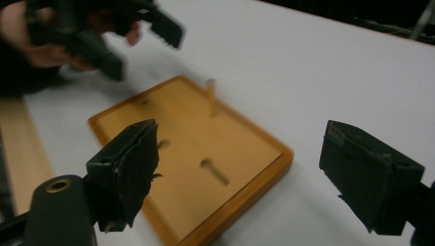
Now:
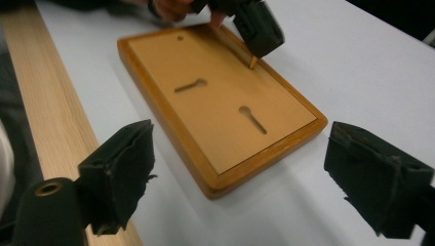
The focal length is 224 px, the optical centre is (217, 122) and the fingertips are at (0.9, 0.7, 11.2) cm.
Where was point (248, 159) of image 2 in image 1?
[210, 218]
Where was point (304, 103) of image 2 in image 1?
[268, 138]
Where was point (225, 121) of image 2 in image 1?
[186, 180]
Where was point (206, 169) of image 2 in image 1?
[167, 237]
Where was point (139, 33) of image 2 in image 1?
[107, 108]
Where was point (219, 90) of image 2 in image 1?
[180, 148]
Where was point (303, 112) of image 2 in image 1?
[267, 149]
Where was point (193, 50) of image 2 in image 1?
[156, 112]
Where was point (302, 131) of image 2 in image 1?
[266, 172]
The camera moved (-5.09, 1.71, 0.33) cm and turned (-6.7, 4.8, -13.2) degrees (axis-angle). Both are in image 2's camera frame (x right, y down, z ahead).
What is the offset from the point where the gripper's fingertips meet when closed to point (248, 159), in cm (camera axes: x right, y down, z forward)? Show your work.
Match in image 1: (210, 218)
Lens distortion: small
With the camera's turn undone = (210, 218) rotated by (6.7, -4.8, 13.2) degrees = (174, 183)
Disparity in x = 174 − 248 = -74 px
Pixels from centre = 174 − 217 = -43 px
Depth = (focal length × move right − pixels from centre × move ahead) / disparity = (224 × (-5.09) − (-43) × 0.33) / (-74) = (-1140.16 − (-14.19)) / (-74) = -1125.97 / (-74) = 15.2 cm
Right of the camera = (x − centre x) × depth / focal length = (248 − 217) × 15.2 / 224 = 2.1 cm
Down from the camera = (y − centre y) × depth / focal length = (159 − 122) × 15.2 / 224 = 2.5 cm
Offset = (right, down, depth) − fingertips = (2.1, 2.5, 15.2) − (0.9, 0.7, 11.2) = (1.2, 1.8, 4.0) cm
Between the fingers? no
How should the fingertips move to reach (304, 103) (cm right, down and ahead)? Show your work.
Match in image 1: (268, 138)
Lens distortion: small
With the camera's turn undone = (268, 138) rotated by (6.7, -4.8, 13.2) degrees = (247, 121)
Disparity in x = 247 − 304 = -57 px
Pixels from centre = 247 − 217 = 30 px
Depth = (focal length × move right − pixels from centre × move ahead) / disparity = (224 × (-5.09) − 30 × 0.33) / (-57) = (-1140.16 − 9.9) / (-57) = -1150.06 / (-57) = 20.2 cm
Right of the camera = (x − centre x) × depth / focal length = (304 − 217) × 20.2 / 224 = 7.8 cm
Down from the camera = (y − centre y) × depth / focal length = (103 − 122) × 20.2 / 224 = -1.7 cm
Offset = (right, down, depth) − fingertips = (7.8, -1.7, 20.2) − (0.9, 0.7, 11.2) = (6.9, -2.4, 9.0) cm
Between the fingers? no
